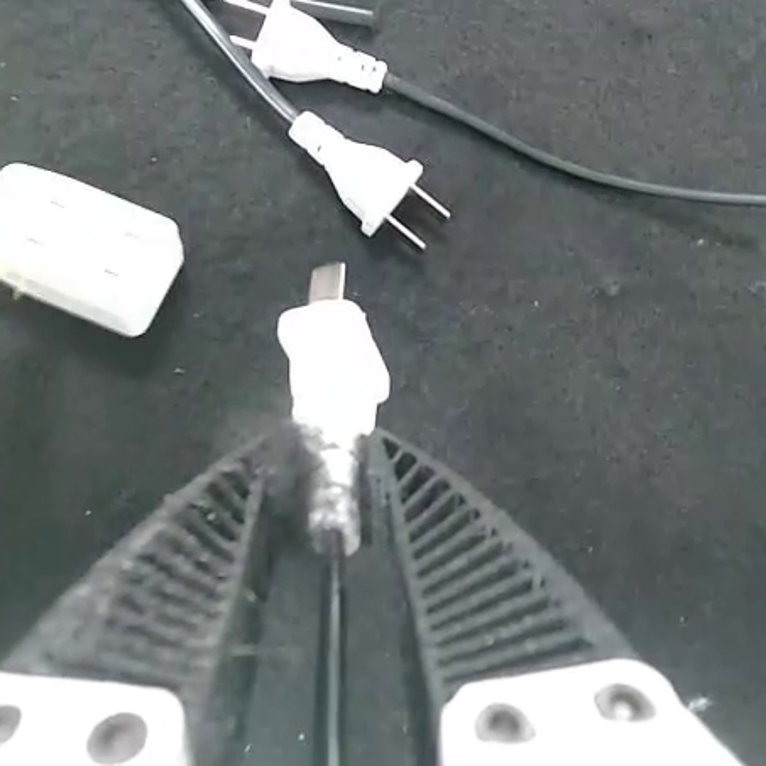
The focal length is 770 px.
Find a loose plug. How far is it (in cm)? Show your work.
Pixel: (362, 171)
Endpoints: (340, 198), (395, 156)
Apparent size = √((395 − 340)² + (198 − 156)²) = 69 px
True size ≈ 2.0 cm
Distance = focal length × true size ÷ apparent size = 770 × 2.0 ÷ 69 = 22.3 cm
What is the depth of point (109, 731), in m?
0.073
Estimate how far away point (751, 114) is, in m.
0.256
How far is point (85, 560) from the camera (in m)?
0.198
